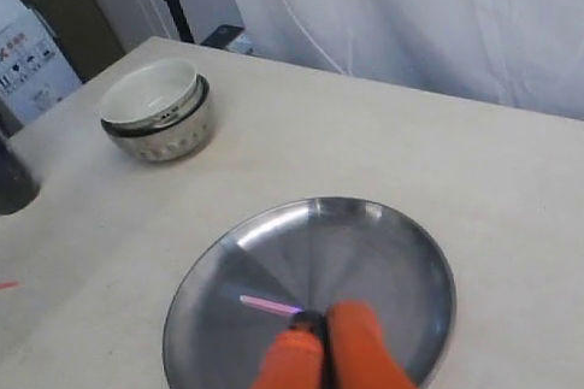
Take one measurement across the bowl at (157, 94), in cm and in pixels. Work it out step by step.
Physical size ~ 12.5 cm
Edges: (99, 113), (198, 80)
Size in the image = sqrt((198 - 99)**2 + (113 - 80)**2) = 104 px
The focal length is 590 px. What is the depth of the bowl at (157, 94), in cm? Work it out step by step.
Depth = focal length * physical size / size in the image = 590 * 12.5 / 104 = 70.9 cm
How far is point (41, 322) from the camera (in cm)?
60.3
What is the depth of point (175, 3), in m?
1.027
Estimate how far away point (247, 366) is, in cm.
50.5
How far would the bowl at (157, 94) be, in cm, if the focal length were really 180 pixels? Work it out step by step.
Depth = focal length * physical size / size in the image = 180 * 12.5 / 104 = 21.6 cm
